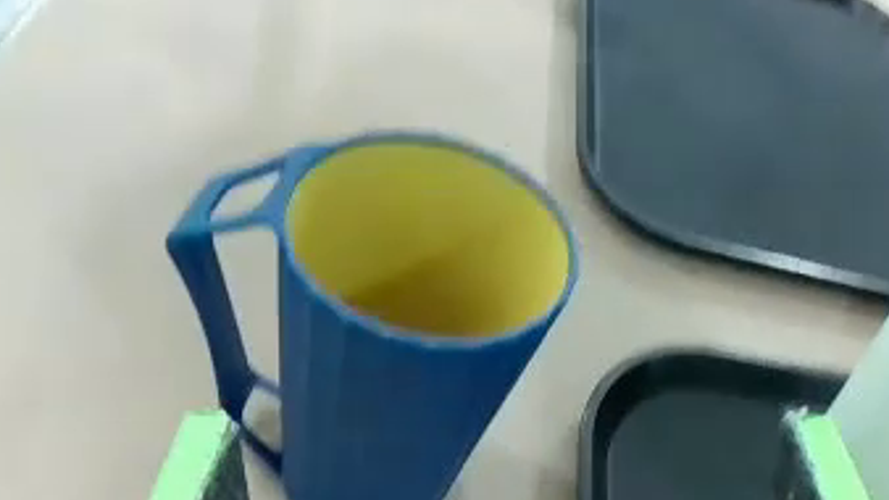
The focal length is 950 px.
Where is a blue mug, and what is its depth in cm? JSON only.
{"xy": [427, 259], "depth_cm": 29.2}
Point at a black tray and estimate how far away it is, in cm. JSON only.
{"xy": [764, 119], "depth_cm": 54.8}
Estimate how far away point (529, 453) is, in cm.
33.8
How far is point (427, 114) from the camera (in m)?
0.476
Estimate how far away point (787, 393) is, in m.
0.382
